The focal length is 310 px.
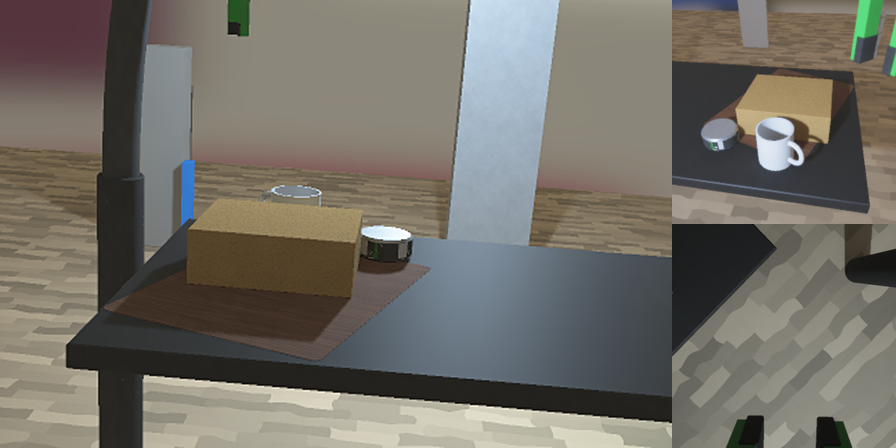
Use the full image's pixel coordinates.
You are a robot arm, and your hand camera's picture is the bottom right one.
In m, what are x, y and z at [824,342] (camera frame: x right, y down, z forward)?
(0.156, 0.025, 1.207)

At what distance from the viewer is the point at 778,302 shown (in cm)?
117.8

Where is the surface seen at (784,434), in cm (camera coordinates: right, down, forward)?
(0.2, 40.2, 128.2)

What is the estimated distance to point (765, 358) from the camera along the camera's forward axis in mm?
1221

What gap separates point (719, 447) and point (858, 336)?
28.62 inches

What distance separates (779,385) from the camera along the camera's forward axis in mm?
1242

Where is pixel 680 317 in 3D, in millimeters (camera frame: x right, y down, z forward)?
(-139, -25, 427)

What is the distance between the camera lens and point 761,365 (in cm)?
122.6

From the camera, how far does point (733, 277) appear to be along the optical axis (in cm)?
41.6

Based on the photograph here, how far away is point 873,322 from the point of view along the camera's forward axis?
3.903ft

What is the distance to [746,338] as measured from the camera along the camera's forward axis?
1.21 metres

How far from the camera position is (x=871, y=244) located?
1.13m

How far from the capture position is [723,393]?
1250 millimetres

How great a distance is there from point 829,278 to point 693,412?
0.75 meters
